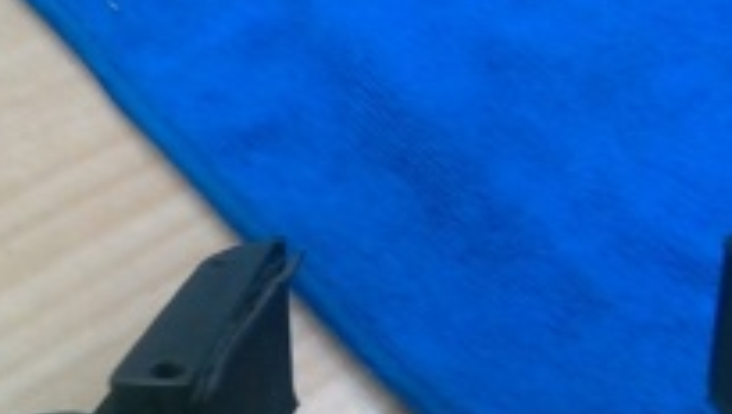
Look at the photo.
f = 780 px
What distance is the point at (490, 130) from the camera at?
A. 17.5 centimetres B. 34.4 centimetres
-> A. 17.5 centimetres
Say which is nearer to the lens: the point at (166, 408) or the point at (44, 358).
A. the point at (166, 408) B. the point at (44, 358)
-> A. the point at (166, 408)
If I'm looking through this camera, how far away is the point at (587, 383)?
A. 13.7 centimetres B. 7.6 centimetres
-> A. 13.7 centimetres
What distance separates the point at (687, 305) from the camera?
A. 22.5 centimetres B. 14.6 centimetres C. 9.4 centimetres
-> B. 14.6 centimetres
